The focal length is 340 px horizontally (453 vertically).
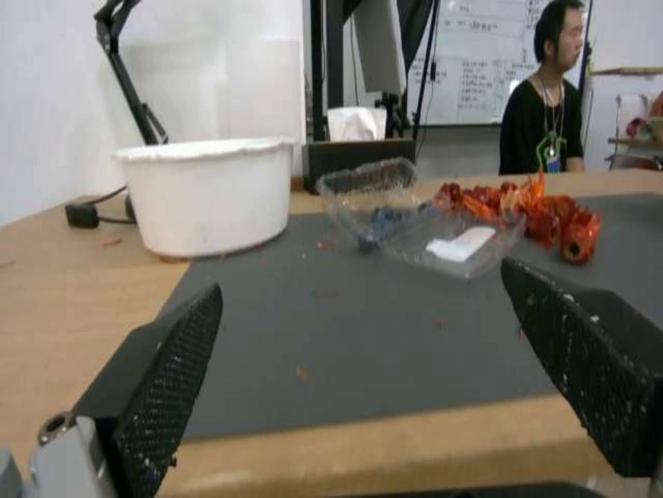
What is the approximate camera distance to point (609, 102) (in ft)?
8.349

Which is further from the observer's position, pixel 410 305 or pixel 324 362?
pixel 410 305

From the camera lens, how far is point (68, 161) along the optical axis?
740 mm

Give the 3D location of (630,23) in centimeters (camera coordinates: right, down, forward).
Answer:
(237.6, -137.1, 265.7)

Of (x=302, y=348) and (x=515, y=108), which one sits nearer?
(x=302, y=348)

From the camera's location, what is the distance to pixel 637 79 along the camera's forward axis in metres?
2.421

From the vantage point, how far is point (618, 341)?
0.076 meters

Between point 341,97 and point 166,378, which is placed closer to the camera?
point 166,378

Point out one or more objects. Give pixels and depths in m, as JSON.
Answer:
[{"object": "bowl", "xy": [207, 194], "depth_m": 0.363}]

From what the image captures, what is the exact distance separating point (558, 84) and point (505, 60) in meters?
0.770

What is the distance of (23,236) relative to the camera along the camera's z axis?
0.505 metres

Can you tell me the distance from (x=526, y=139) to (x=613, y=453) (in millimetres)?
2112

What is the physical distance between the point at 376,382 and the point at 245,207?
0.241 meters

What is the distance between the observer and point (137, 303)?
1.033 feet

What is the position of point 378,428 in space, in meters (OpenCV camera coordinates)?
(0.025, 0.072, 0.182)

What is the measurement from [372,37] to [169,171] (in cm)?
125.7

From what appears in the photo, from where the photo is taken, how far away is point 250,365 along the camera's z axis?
0.230 metres

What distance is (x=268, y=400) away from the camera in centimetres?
20.2
